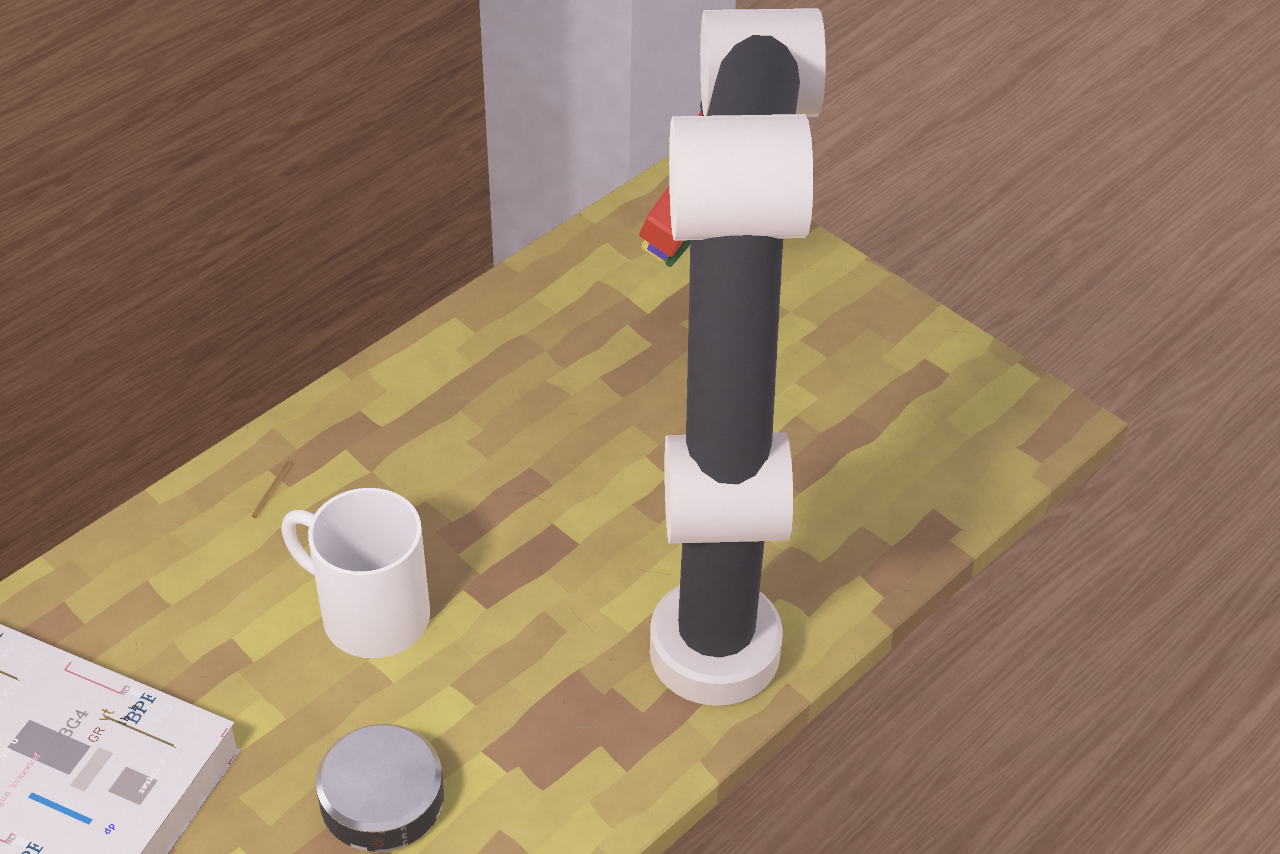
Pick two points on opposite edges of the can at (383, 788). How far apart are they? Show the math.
True size ≈ 8.5 cm
Edges: (316, 788), (443, 788)
Size in pixels = 443 - 316 = 127 px
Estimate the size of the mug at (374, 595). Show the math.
True size ≈ 12.4 cm
Edges: (339, 494), (395, 653)
Size in pixels = √((395 - 339)² + (653 - 494)²) = 169 px
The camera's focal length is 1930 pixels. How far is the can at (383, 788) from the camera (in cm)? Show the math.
Distance from the camera = focal length · true size / size in pixels = 1930 · 8.5 / 127 = 129.2 cm
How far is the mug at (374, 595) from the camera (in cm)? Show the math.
Distance from the camera = focal length · true size / size in pixels = 1930 · 12.4 / 169 = 141.6 cm
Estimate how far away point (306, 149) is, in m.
1.902
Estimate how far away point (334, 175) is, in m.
1.953
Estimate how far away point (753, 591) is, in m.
1.334
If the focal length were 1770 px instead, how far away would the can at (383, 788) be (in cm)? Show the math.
Distance from the camera = focal length · true size / size in pixels = 1770 · 8.5 / 127 = 118.5 cm
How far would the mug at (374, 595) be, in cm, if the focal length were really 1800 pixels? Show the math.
Distance from the camera = focal length · true size / size in pixels = 1800 · 12.4 / 169 = 132.1 cm
